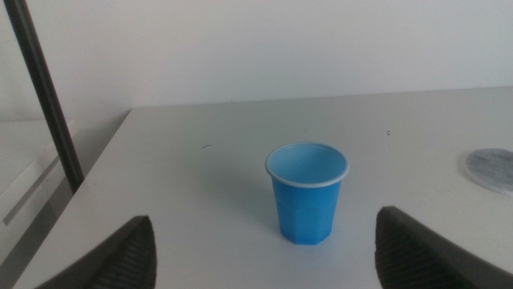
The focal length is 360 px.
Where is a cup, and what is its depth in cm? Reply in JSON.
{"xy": [307, 197], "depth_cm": 30.1}
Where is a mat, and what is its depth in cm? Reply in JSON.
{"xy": [490, 170], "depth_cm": 42.1}
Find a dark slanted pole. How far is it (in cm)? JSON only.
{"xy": [44, 95], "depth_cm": 40.7}
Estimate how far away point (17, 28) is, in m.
0.376
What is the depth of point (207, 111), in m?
0.630
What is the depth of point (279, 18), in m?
0.581
